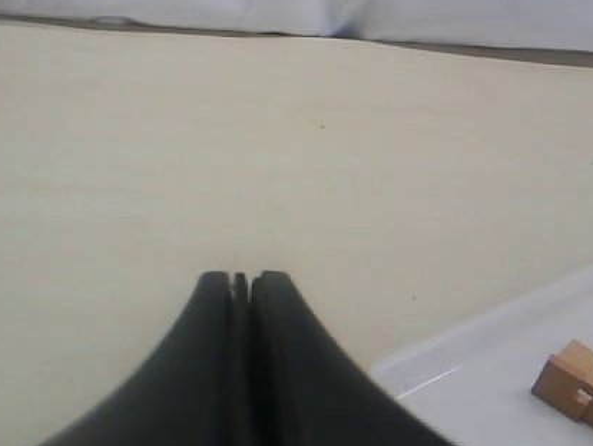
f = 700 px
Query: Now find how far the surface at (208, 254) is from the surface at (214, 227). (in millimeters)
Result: around 26 mm
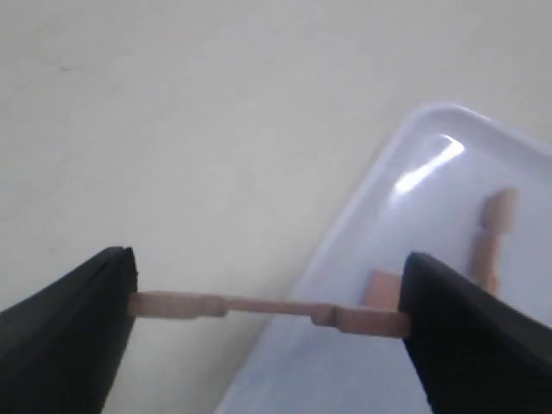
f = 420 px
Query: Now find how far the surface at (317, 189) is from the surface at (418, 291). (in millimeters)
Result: around 146 mm
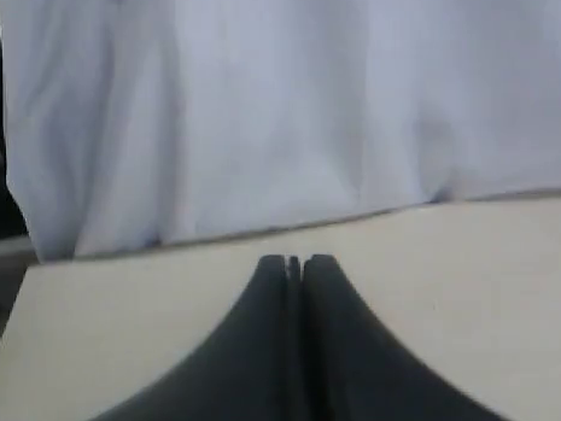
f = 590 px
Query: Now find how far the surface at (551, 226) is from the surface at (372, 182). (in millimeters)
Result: around 214 mm
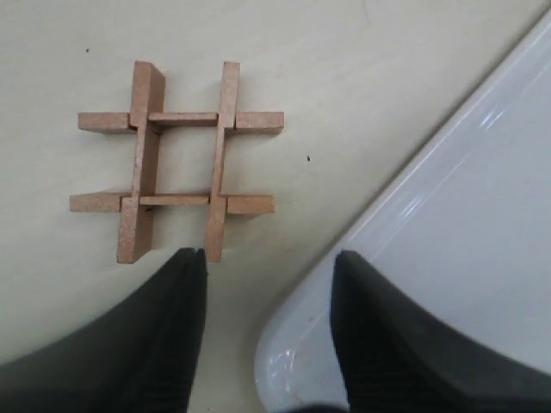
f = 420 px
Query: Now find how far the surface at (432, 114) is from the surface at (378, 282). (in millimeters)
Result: around 108 mm
